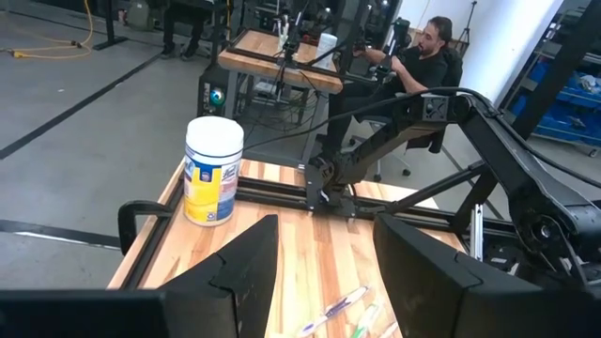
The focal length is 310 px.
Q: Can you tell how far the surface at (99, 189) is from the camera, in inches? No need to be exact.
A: 72 in.
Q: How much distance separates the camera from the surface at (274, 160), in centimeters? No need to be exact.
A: 231 cm.
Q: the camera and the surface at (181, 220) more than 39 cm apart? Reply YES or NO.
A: YES.
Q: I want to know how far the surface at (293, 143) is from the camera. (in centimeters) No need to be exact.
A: 263 cm.
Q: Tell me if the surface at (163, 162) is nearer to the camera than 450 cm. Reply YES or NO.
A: YES.
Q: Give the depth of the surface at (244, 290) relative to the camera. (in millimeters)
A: 63 mm.
